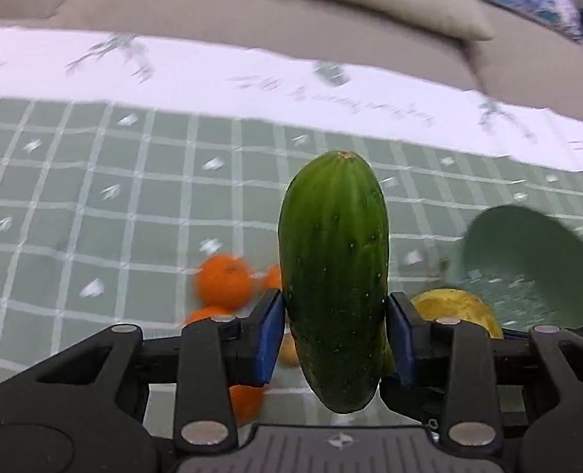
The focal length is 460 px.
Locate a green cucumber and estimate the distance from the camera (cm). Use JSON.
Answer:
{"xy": [335, 268], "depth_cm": 11.6}

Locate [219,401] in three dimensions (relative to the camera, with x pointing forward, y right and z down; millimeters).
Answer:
(73, -12, 28)

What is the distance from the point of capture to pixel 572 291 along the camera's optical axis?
1.323 feet

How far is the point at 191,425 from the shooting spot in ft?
0.21

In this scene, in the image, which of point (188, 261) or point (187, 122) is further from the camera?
point (187, 122)

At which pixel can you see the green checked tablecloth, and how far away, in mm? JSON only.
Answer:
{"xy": [33, 213], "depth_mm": 357}

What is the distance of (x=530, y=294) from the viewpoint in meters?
0.43

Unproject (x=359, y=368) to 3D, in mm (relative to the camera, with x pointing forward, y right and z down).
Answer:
(141, 21, 43)

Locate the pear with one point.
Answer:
(454, 310)

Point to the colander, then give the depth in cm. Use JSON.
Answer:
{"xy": [540, 268], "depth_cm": 42.5}

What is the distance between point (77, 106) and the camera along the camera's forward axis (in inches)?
17.53

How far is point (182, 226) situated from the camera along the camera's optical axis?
15.42 inches

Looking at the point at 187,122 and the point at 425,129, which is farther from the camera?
the point at 425,129

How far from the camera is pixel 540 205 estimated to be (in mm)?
537

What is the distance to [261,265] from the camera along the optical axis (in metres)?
0.39

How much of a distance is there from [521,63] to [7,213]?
915 mm

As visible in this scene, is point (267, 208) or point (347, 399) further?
point (267, 208)

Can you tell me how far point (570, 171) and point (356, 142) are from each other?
0.37 meters

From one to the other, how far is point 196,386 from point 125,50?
0.55m

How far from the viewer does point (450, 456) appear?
0.185 feet

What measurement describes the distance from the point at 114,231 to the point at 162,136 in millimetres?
126
